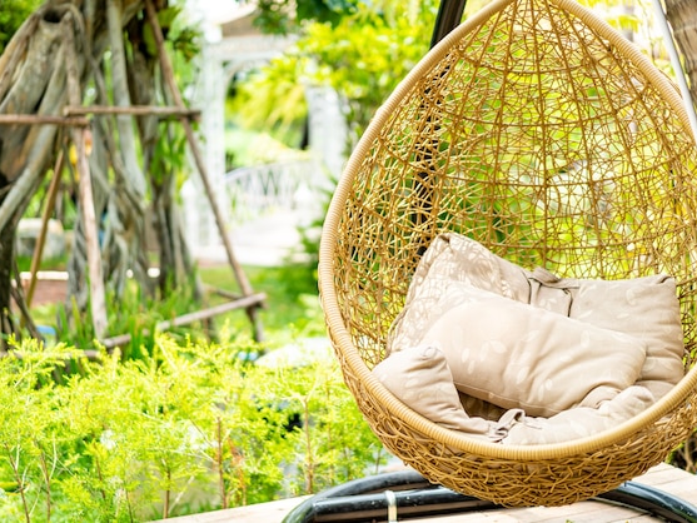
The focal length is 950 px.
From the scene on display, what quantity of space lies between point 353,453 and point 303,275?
3832 millimetres

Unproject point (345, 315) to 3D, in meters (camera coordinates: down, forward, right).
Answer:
(0.11, 2.00, -0.01)

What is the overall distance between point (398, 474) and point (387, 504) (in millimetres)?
155

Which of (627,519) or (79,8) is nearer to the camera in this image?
(627,519)

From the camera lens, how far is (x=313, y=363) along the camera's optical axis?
2.48 m

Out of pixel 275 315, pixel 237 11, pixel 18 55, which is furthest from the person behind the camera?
pixel 237 11

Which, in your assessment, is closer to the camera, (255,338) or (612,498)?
(612,498)

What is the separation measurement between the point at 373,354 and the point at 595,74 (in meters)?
0.96

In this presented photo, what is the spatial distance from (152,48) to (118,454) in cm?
218

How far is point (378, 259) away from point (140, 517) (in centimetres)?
84

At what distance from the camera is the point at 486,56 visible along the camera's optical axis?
2.34 meters

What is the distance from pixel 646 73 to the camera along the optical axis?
2.01 meters

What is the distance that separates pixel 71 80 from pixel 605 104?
175cm

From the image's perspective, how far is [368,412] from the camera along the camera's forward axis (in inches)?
72.0

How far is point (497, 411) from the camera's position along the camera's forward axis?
6.80 feet

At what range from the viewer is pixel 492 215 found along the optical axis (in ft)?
7.95

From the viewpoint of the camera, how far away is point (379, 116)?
82.2 inches

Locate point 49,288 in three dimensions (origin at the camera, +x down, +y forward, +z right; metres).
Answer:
(0.18, 6.49, -2.04)

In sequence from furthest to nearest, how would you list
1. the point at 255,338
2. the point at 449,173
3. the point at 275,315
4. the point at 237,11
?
the point at 237,11 → the point at 275,315 → the point at 255,338 → the point at 449,173

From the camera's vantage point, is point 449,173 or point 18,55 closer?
point 449,173

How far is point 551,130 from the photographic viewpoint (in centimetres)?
244

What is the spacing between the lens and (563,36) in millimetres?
2229

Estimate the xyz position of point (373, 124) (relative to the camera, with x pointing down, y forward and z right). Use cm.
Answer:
(-30, 209, 6)
